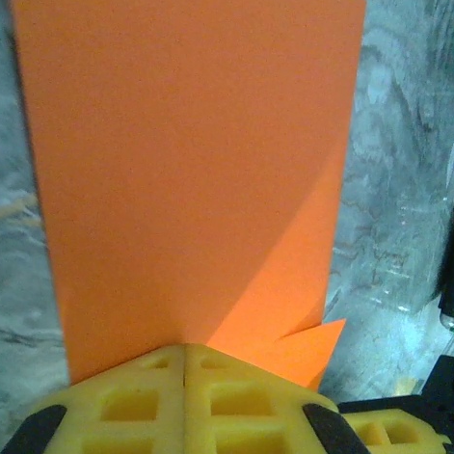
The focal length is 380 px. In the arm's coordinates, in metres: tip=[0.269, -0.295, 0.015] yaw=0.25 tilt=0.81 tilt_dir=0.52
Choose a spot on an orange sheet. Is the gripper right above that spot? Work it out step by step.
Orange sheet: pixel (189, 113)
Going straight down, the gripper lands at: (175, 362)
Offset right in the image ~ 0.003 m
Offset up in the image ~ 0.059 m
Image right, in the arm's axes = (cos(yaw), sin(yaw)) = (cos(0.25), sin(0.25)) = (0.969, 0.247)
Image up, in the arm's axes = (-sin(yaw), cos(yaw)) = (-0.247, 0.969)
Move = offset right * image right + offset up * image up = 0.003 * (0.969, 0.247) + 0.059 * (-0.247, 0.969) = (-0.012, 0.058) m
Goal = tip + move = (0.269, -0.295) + (-0.012, 0.058) = (0.257, -0.237) m
Length of the move = sqrt((-0.012)**2 + 0.058**2) = 0.059 m
Lined up (within 0.02 m)? 0.059 >= 0.02, so no
